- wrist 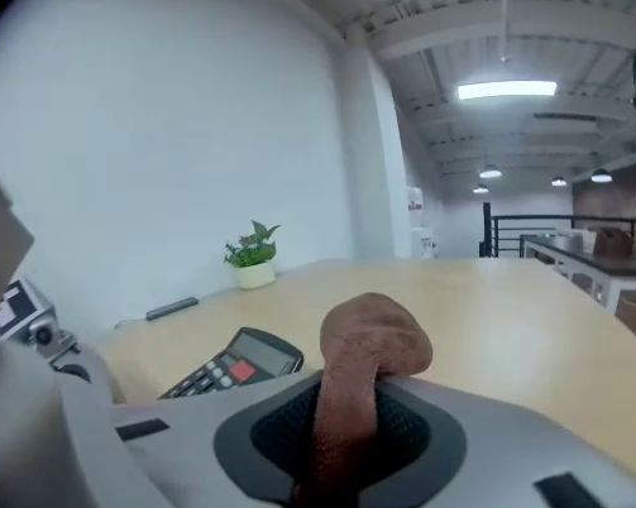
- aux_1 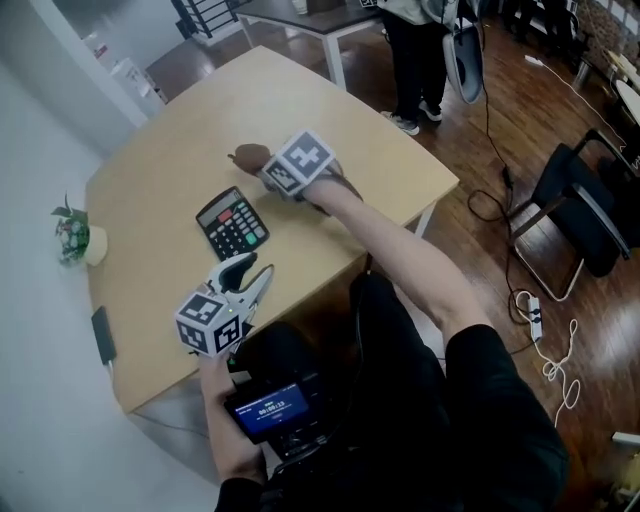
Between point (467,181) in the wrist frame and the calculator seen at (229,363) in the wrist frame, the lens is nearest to the calculator seen at (229,363) in the wrist frame.
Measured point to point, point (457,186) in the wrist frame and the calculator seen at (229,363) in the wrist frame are 234 in apart.
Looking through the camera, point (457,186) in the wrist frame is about 167 in away.
